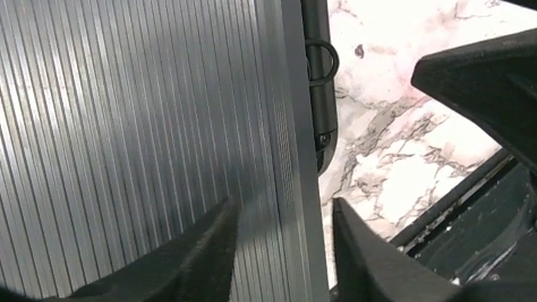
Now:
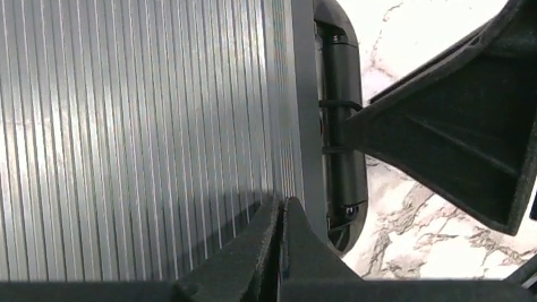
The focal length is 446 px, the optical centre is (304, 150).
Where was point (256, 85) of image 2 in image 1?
[249, 42]
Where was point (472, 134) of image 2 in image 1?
moved
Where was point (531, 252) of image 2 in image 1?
[475, 165]
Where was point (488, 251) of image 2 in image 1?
[439, 166]
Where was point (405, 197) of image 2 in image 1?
[369, 124]
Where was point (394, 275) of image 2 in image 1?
[362, 191]
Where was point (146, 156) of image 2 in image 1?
[167, 107]
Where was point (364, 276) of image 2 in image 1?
[336, 192]
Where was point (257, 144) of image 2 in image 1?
[255, 92]
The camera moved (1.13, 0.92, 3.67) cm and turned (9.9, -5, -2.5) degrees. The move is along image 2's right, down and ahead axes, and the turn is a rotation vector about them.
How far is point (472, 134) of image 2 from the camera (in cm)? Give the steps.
Same point in image 1: it moved, so can't triangulate
Depth ~ 15.2 cm
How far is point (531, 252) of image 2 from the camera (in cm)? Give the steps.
Same point in image 1: (475, 165)
Lens distortion: small
Corrected for the turn = (475, 165) rotated by (-9.9, 5, 2.5) degrees = (523, 254)
Disparity in x = 523 - 531 = -8 px, too small to triangulate
Depth ~ 31.4 cm
